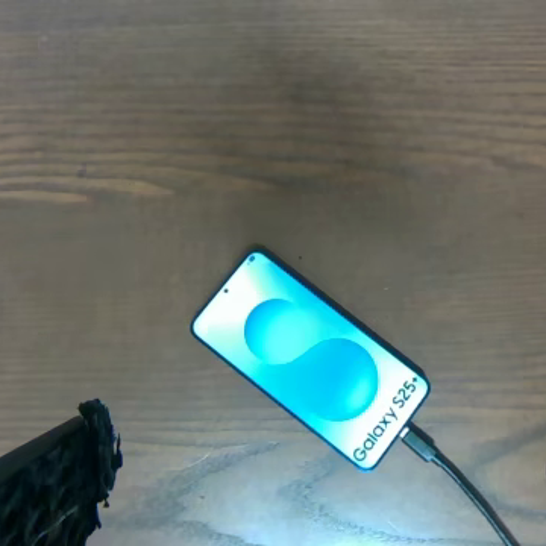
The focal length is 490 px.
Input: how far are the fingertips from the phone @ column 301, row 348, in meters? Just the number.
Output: 0.240
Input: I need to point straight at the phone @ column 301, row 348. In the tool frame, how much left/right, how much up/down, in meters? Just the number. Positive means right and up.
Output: -0.021, -0.120
